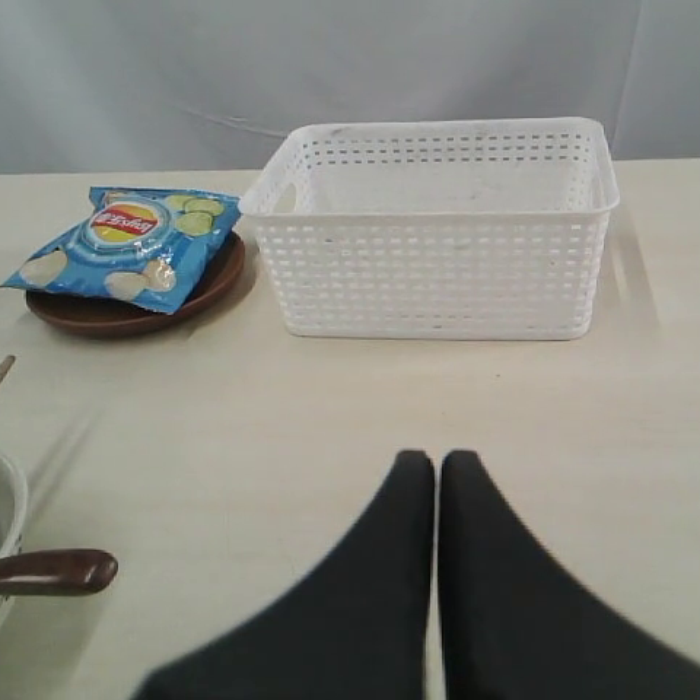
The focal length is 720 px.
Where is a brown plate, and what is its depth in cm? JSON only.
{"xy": [73, 314], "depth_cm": 47.9}
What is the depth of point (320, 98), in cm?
103.7
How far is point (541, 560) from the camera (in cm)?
8.4
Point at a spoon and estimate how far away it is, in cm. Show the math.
Pixel: (50, 572)
Endpoints: (35, 551), (35, 595)
Apparent size = 595 − 551 = 44 px
Actual size ≈ 1.4 cm
Distance from the camera = focal length × actual size ÷ apparent size = 720 × 1.4 ÷ 44 = 22.9 cm
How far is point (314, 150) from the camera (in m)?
0.535
